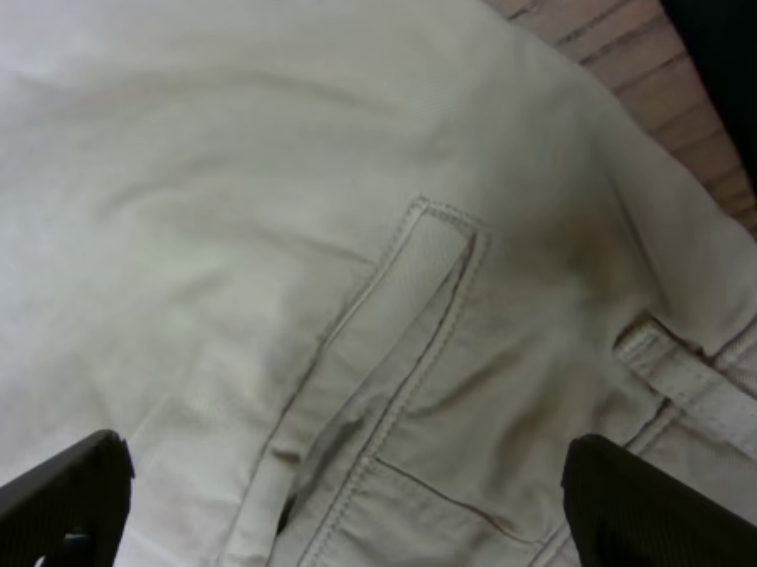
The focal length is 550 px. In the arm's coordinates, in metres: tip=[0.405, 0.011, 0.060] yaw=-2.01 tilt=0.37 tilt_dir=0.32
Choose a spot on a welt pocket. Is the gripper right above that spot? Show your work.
Welt pocket: pixel (401, 332)
Spot straight below the gripper: (405, 349)
Offset right in the image ≈ -0.001 m
Offset up in the image ≈ 0.005 m
Image right, in the arm's axes = (cos(yaw), sin(yaw)) = (cos(-2.01), sin(-2.01)) = (-0.425, -0.905)
Image up, in the arm's axes = (-sin(yaw), cos(yaw)) = (0.905, -0.425)
Move = offset right * image right + offset up * image up = -0.001 * (-0.425, -0.905) + 0.005 * (0.905, -0.425) = (0.005, -0.001) m
New position = tip + move = (0.405, 0.011) + (0.005, -0.001) = (0.410, 0.010) m
Length of the move = sqrt(0.005^2 + (-0.001)^2) = 0.005 m
Lined up (within 0.02 m)? 0.005 < 0.02, so yes
